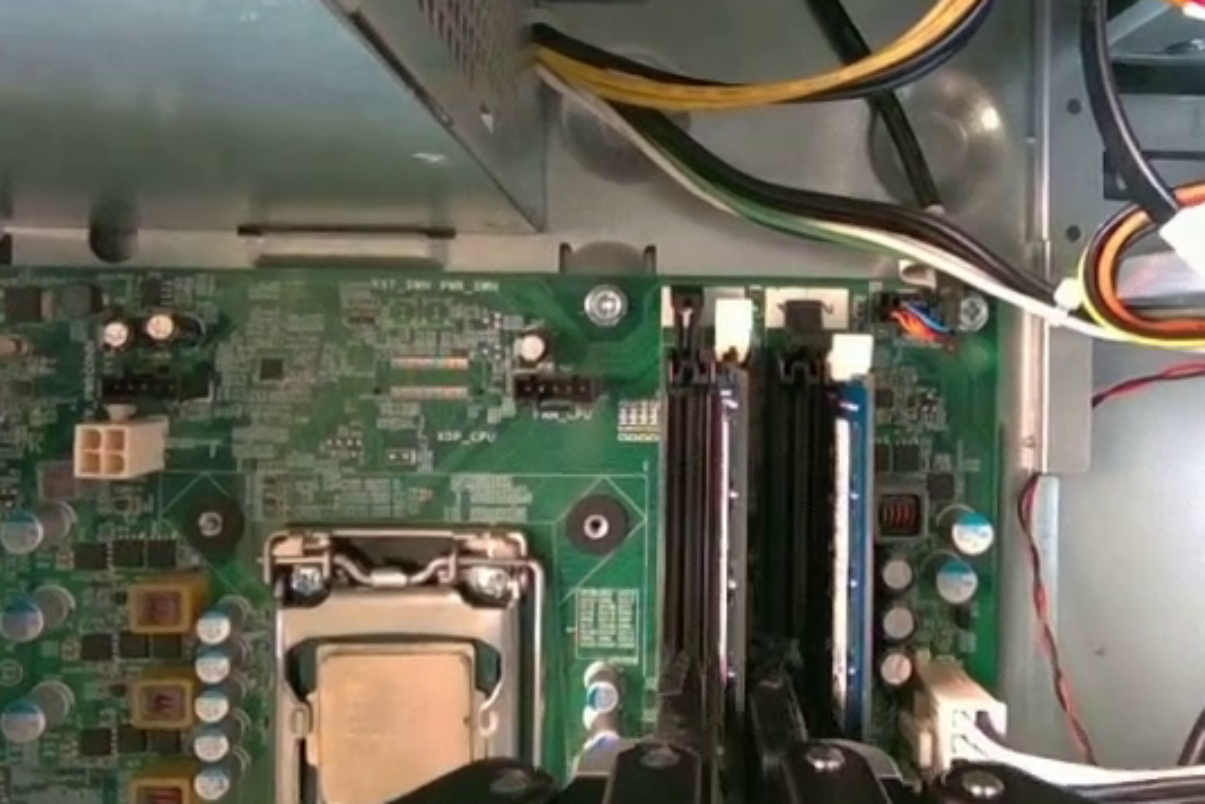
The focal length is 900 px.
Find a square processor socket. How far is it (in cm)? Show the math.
Location: (391, 703)
Opposite edges: (314, 729), (475, 729)
Size in pixels = 475 - 314 = 161 px
Actual size ≈ 3.1 cm
Depth = focal length * actual size / size in pixels = 900 * 3.1 / 161 = 17.3 cm
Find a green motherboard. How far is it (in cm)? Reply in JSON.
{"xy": [190, 450], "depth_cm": 17.4}
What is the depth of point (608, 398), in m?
0.177
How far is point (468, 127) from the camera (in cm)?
10.4
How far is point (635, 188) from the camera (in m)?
0.187
